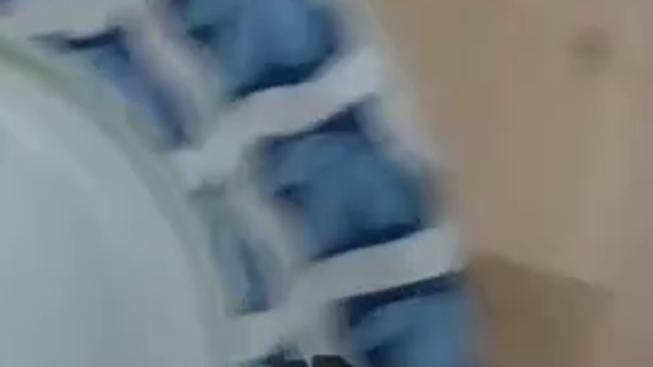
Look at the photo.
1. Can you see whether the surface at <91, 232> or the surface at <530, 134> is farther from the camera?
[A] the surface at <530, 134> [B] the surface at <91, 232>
[A]
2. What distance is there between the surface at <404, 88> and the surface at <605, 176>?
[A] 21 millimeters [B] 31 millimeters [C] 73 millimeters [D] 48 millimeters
[D]
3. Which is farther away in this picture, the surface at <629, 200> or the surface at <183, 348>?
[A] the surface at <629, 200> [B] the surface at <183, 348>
[A]
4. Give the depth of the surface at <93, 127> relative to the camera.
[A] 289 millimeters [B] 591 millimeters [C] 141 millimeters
[C]
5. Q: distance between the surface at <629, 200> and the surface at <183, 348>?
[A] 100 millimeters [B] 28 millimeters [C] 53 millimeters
[A]
